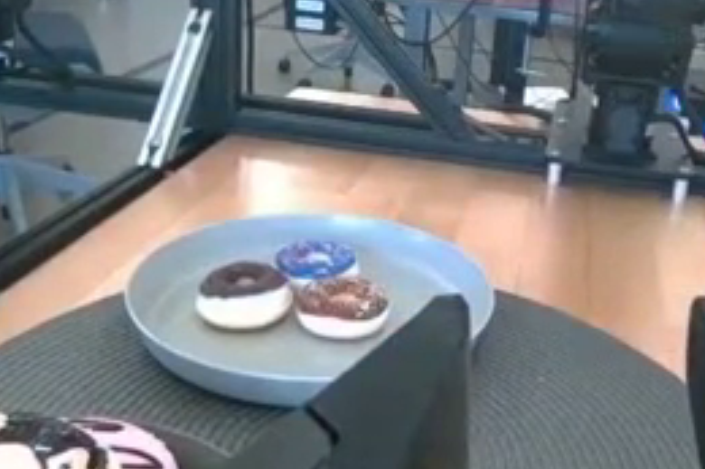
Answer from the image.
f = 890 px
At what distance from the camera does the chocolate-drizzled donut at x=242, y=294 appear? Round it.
18 in

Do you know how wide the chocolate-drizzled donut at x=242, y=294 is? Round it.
2 in

